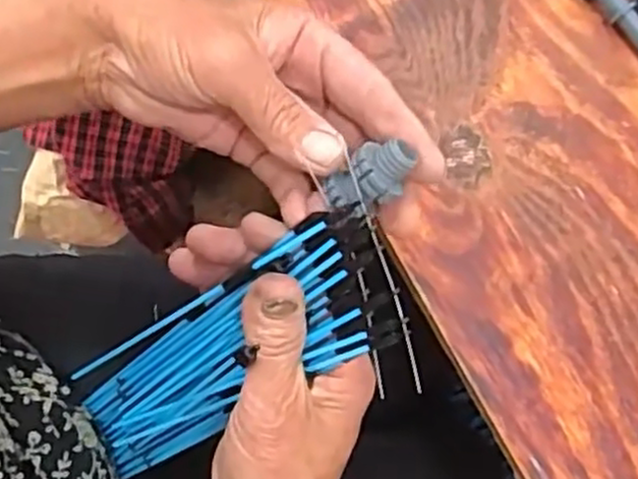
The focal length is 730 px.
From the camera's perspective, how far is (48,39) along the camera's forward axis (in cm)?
31.0

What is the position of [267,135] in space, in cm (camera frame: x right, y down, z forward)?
(-2.0, -4.1, 28.8)

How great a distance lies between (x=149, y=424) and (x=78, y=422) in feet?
0.14

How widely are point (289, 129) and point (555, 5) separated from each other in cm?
21.4

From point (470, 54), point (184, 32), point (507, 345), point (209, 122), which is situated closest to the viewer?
point (184, 32)

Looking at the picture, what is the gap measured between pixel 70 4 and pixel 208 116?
0.233ft

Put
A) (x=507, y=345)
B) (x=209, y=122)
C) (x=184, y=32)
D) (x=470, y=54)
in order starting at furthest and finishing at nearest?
(x=470, y=54), (x=507, y=345), (x=209, y=122), (x=184, y=32)

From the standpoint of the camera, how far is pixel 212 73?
0.28 meters

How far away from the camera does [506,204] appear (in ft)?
1.25

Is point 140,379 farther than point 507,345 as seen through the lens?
Yes

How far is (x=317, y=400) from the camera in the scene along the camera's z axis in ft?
1.00

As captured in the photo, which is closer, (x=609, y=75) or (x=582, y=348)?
(x=582, y=348)

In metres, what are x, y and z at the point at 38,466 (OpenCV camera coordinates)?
(-0.156, 0.127, 0.406)

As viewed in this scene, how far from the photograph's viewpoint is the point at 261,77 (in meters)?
0.28

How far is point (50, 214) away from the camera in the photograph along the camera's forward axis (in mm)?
861

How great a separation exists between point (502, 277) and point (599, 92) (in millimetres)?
121

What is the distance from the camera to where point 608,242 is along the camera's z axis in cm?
38.1

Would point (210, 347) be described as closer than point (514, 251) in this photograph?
No

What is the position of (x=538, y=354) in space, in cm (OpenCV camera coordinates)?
(10.9, 5.7, 36.2)

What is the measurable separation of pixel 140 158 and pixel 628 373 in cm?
59.5

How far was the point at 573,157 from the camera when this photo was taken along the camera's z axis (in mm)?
392

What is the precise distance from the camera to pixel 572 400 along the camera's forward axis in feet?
1.17

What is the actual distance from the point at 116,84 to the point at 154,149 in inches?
20.42
